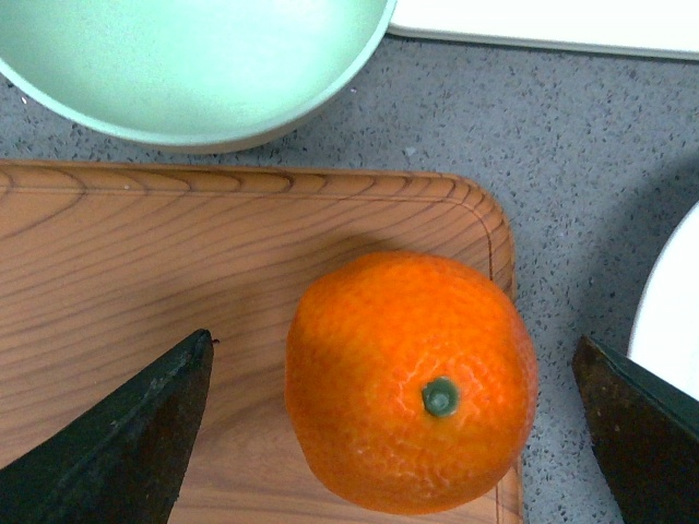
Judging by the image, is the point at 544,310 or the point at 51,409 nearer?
the point at 51,409

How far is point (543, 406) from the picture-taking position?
184mm

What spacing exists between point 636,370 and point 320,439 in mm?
68

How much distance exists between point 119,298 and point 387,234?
103mm

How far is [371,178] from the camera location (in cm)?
17.5

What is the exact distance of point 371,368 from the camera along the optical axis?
0.099 metres

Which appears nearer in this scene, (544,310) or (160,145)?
(160,145)

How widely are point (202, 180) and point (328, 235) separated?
5.2 centimetres

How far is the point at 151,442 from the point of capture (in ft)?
0.246

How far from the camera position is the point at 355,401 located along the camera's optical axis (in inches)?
3.85

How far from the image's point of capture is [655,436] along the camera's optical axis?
3.01 inches

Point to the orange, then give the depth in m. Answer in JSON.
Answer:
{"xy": [409, 382], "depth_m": 0.098}

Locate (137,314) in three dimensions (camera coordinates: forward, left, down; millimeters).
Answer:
(158, 77, 17)

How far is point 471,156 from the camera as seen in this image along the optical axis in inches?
7.58

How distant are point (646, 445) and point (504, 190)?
13.3 cm

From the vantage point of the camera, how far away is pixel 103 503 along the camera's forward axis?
64 mm

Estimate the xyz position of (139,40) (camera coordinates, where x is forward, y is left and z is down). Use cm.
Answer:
(16.8, 8.2, -8.9)

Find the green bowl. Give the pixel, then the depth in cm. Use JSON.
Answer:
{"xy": [185, 64], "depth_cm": 17.2}

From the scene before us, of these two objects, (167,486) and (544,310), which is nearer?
(167,486)
